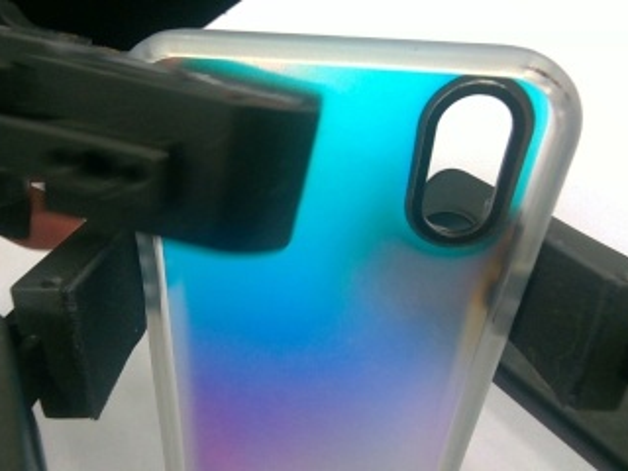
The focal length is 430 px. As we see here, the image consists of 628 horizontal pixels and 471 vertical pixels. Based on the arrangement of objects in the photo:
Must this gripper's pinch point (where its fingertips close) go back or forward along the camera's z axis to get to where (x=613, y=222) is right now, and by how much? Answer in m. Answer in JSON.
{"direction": "forward", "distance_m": 0.098}

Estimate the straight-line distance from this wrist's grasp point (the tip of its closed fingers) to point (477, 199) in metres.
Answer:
0.141

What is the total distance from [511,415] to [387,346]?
0.364 ft

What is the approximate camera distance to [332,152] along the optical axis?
7.3cm

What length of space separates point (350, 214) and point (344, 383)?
0.042 meters

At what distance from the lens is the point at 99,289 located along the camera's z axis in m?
0.071

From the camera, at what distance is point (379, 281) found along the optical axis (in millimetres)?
85

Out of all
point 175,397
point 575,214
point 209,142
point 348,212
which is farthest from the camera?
point 575,214

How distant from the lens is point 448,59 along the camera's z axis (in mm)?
68

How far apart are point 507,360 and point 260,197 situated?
153 millimetres

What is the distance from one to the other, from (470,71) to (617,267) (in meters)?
0.040

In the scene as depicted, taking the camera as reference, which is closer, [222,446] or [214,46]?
[214,46]

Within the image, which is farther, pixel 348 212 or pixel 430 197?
pixel 430 197

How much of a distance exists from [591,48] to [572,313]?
27.9 cm

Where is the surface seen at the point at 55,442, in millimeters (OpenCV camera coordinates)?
(-132, 106, 208)

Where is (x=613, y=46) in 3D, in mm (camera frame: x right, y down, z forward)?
(187, -119, 280)

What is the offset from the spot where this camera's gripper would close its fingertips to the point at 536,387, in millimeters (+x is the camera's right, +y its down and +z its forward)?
(84, 52, 56)

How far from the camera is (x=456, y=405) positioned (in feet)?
0.326

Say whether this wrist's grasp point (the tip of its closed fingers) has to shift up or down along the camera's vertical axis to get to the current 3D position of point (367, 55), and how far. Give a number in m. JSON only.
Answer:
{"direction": "up", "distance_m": 0.035}

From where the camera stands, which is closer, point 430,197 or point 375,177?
point 375,177

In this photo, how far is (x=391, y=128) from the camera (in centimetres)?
7.1

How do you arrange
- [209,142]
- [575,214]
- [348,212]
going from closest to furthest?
[209,142] < [348,212] < [575,214]

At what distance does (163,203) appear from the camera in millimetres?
60

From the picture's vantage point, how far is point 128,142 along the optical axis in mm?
57

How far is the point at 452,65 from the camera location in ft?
0.223

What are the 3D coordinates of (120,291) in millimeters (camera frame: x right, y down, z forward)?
(-37, 11, 78)

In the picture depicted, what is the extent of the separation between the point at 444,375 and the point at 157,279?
0.213 feet
